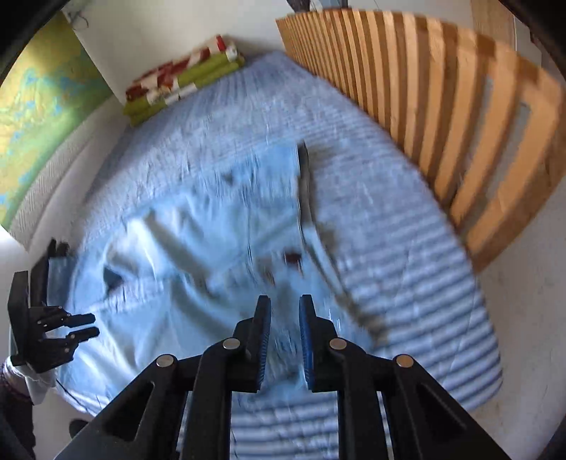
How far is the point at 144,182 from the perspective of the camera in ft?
1.884

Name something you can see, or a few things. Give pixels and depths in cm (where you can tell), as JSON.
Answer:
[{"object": "striped bed", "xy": [407, 269], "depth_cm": 25.7}, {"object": "slatted wooden headboard", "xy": [442, 106]}]

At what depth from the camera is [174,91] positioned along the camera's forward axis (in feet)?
3.279

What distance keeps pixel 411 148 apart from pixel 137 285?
0.606 m

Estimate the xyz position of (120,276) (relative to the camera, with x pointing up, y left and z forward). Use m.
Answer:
(-0.076, 0.368, 0.391)

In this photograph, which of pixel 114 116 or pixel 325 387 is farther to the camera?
pixel 114 116

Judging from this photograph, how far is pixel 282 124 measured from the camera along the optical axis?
1.577ft

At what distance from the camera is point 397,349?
217 millimetres

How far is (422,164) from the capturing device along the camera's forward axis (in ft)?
1.069

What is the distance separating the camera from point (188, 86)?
3.268ft

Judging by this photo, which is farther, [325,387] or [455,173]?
[455,173]

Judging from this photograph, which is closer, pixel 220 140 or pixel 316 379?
pixel 316 379

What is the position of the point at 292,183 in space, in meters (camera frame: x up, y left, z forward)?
(0.094, -0.015, 0.336)

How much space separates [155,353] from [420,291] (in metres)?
0.416

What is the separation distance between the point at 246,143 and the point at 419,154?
38.2 cm

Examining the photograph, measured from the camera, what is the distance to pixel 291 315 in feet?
0.851

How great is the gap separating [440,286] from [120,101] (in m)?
1.842

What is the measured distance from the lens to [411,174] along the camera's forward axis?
32.0 centimetres
